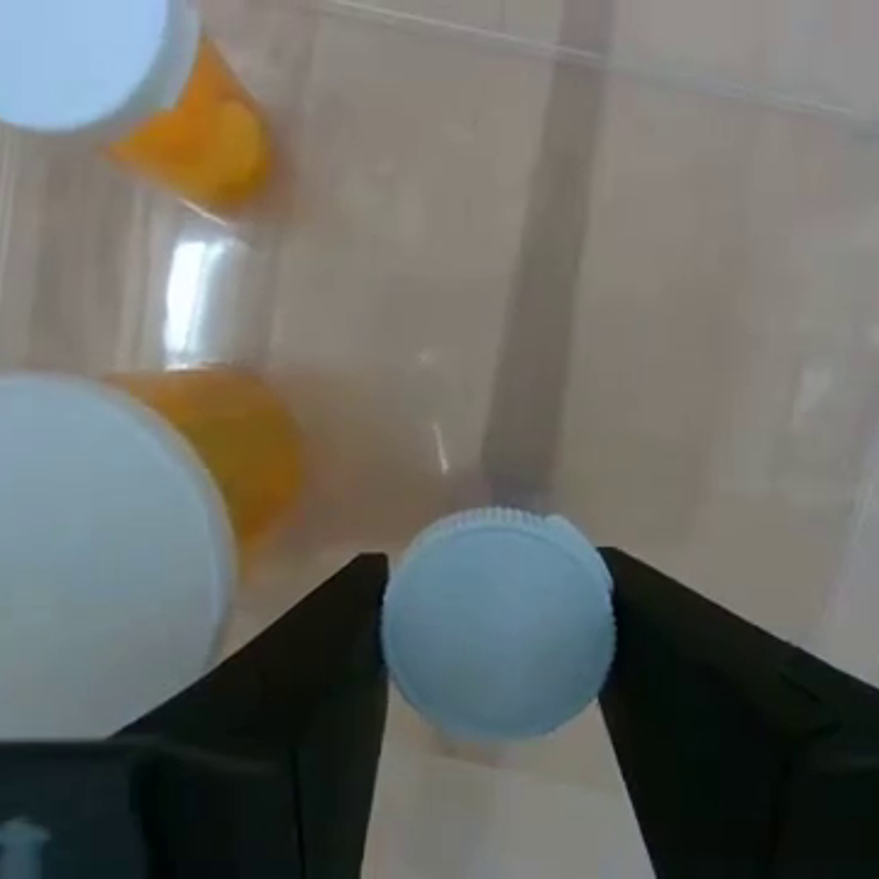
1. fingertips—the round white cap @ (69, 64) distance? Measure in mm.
The gap is 79 mm.
